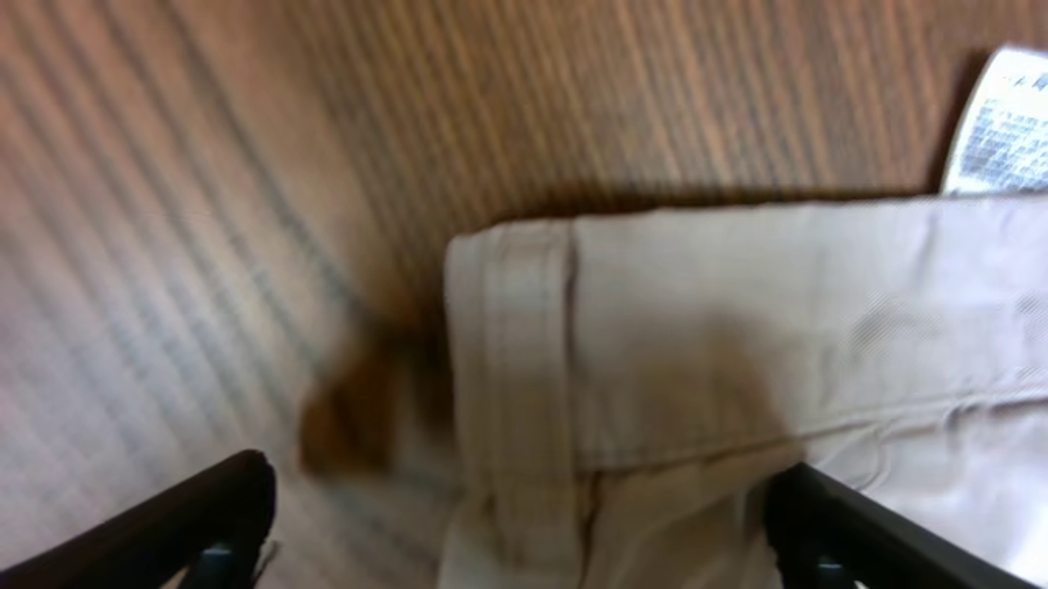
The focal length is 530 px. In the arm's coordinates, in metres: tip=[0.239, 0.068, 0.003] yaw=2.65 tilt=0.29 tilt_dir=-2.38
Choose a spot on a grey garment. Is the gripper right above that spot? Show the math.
Grey garment: pixel (696, 349)
Going straight down, the gripper lands at: (519, 475)
Gap right in the image ≈ 0.033 m
Gap up in the image ≈ 0.022 m
Image right, in the arm's axes = (cos(yaw), sin(yaw)) = (cos(2.65), sin(2.65)) = (-0.882, 0.472)
Image up, in the arm's axes = (-sin(yaw), cos(yaw)) = (-0.472, -0.882)
Move = gap right * image right + gap up * image up = 0.033 * (-0.882, 0.472) + 0.022 * (-0.472, -0.882) = (-0.039, -0.004) m
Target = tip + move = (0.239, 0.068) + (-0.039, -0.004) = (0.200, 0.064) m
Distance to move = sqrt((-0.039)^2 + (-0.004)^2) = 0.039 m
Lined up (within 0.02 m)? 0.039 >= 0.02, so no
